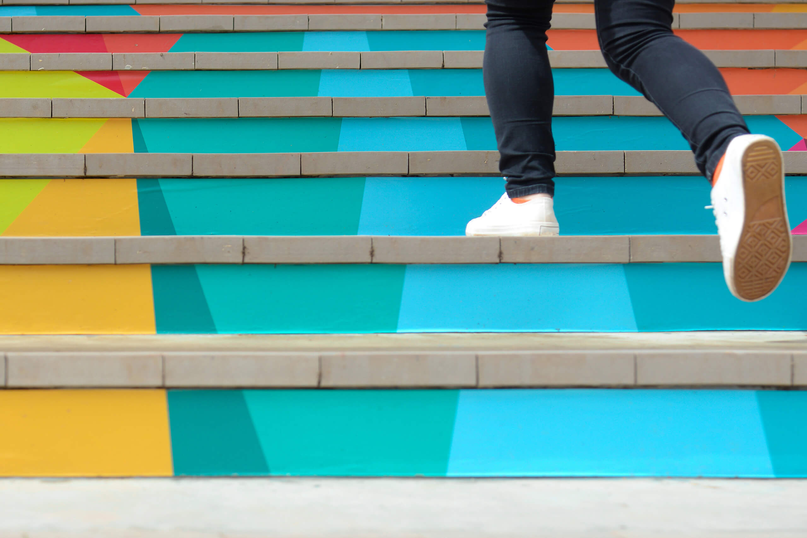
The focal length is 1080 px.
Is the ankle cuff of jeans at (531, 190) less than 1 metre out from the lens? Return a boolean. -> false
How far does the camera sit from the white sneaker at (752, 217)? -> 1.56 metres
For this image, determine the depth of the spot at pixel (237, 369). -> 1.55 metres
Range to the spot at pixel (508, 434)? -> 1.56 metres
